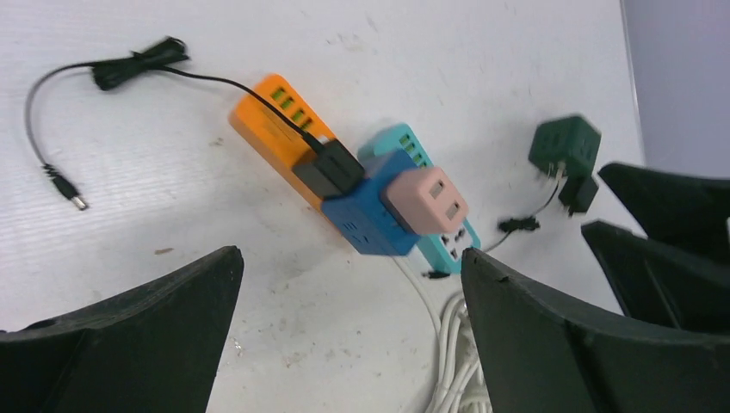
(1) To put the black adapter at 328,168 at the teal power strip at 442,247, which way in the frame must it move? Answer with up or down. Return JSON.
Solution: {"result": "down"}
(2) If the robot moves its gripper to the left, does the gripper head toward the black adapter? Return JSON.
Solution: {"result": true}
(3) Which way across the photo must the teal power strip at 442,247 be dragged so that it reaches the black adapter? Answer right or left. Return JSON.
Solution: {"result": "left"}
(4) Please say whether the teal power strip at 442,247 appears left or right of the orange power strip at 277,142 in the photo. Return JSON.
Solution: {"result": "right"}
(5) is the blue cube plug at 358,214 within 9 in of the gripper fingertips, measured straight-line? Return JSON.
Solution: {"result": true}
